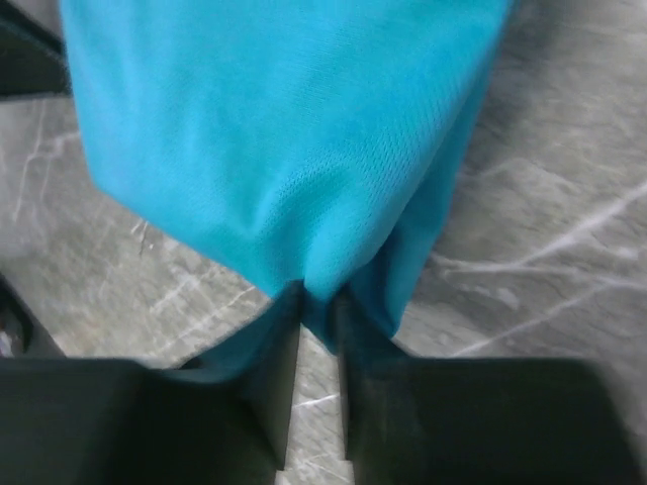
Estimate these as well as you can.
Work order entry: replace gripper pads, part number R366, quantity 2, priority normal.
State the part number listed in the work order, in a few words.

Part number R366

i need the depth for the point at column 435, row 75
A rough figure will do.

~12 cm

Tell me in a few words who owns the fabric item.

Can't tell from the photo.

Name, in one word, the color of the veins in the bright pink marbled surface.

Gray (surface, not pink)

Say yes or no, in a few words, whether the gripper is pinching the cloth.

Yes, it's pinching it.

